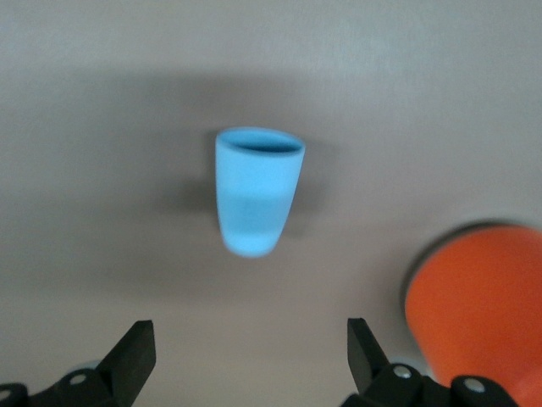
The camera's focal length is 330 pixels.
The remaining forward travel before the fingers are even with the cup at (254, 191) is 4 in.
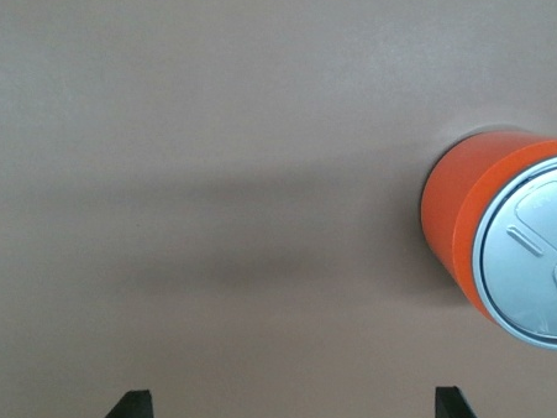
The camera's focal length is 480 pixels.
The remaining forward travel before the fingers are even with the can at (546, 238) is 8 in.
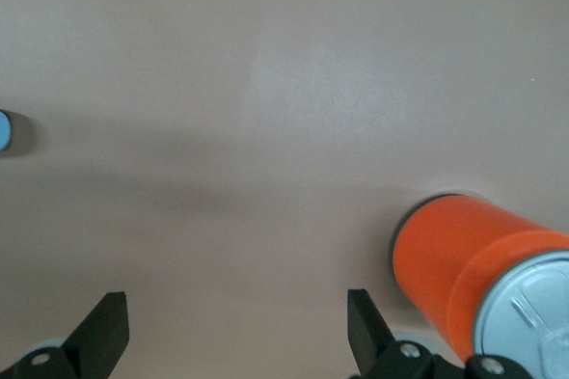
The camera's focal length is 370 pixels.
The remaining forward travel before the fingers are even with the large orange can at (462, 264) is 9 in.
